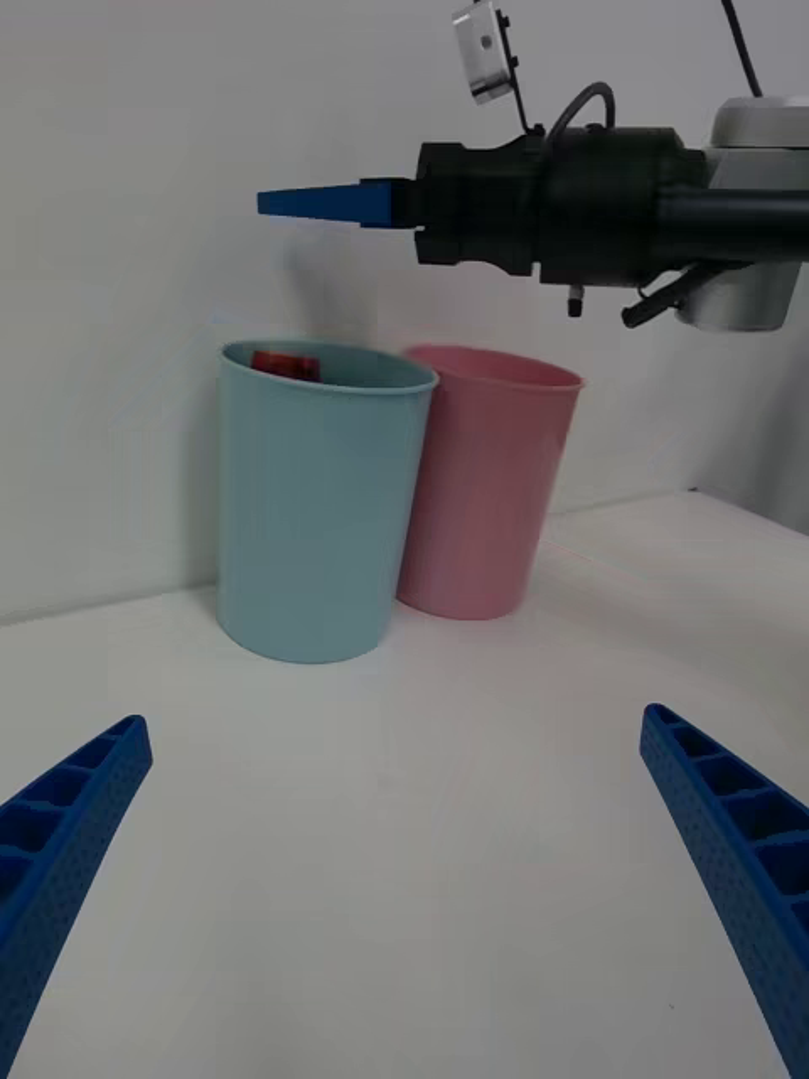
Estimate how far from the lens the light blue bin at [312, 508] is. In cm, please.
43.5 centimetres
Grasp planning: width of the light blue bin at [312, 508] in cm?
13.0 centimetres
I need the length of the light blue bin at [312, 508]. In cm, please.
25.5 centimetres
